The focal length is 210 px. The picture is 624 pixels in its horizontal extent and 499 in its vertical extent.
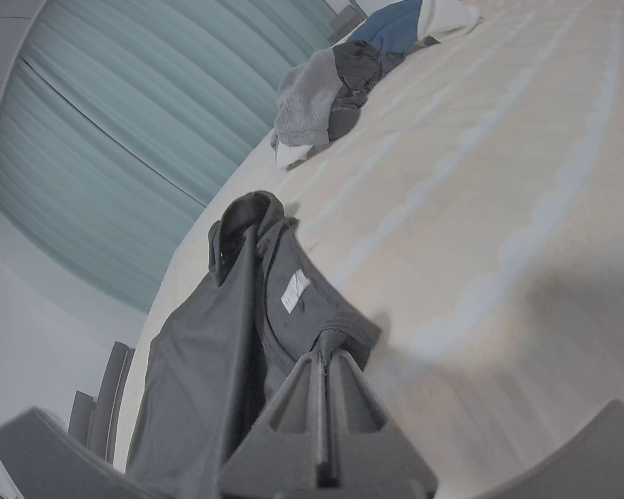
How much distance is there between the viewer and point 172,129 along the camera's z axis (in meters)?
1.17

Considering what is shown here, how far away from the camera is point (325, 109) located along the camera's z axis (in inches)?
10.25

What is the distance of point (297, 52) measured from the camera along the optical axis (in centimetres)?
108.3

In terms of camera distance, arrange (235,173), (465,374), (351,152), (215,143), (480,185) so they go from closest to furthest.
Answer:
(465,374) → (480,185) → (351,152) → (235,173) → (215,143)

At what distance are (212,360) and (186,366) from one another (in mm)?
76

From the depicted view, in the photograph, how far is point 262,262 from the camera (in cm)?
22.4

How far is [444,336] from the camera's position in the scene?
0.08 m

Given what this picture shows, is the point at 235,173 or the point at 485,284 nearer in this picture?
the point at 485,284

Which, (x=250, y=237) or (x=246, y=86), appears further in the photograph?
(x=246, y=86)

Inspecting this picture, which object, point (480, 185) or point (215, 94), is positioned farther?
point (215, 94)

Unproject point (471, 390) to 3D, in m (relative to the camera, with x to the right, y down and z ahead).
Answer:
(0.063, 0.057, 0.061)

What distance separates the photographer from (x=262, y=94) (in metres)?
1.19

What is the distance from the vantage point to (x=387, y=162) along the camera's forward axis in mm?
174

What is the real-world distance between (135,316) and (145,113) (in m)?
2.10

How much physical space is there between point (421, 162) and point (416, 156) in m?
0.01

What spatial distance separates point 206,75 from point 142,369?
159.5 centimetres

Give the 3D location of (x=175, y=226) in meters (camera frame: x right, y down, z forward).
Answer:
(-1.153, -0.188, 1.575)

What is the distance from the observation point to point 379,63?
31.1 cm

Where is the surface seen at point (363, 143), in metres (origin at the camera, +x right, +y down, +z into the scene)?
(0.060, -0.124, 0.223)

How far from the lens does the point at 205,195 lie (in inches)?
59.12

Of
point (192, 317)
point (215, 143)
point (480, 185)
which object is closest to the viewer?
point (480, 185)

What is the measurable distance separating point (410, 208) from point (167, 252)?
209.5 centimetres

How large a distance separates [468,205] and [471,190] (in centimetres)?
1.1
